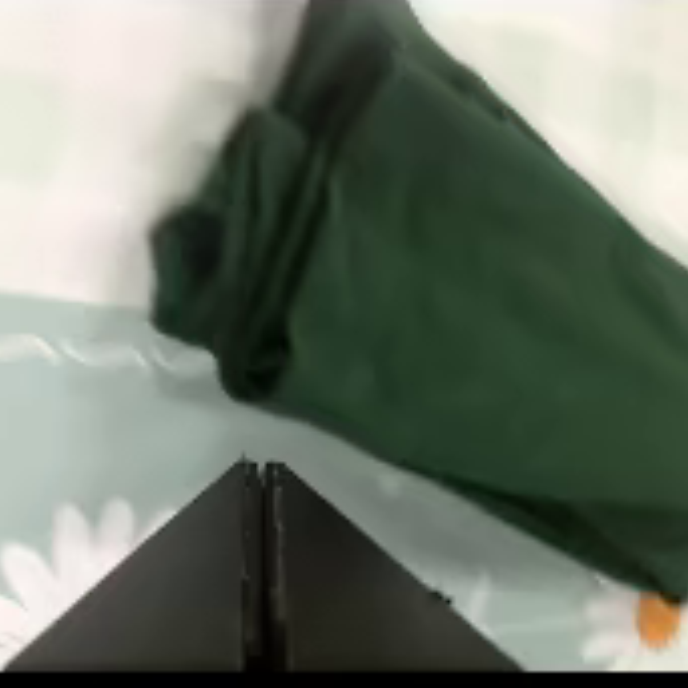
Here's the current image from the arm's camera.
- For this image, determine the depth of the spot at column 412, row 319.
- Approximately 408 millimeters.
- Does the spot at column 98, row 392 lie beyond 200 millimeters of the camera?
- Yes.
- Let me check the distance from the spot at column 98, row 392 to the spot at column 681, row 601.
- Approximately 332 millimeters.
- closer to camera: the spot at column 681, row 601 or the spot at column 162, row 484?
- The spot at column 162, row 484.
- What distance is the spot at column 549, row 360 from the camera at?
- Approximately 444 millimeters.
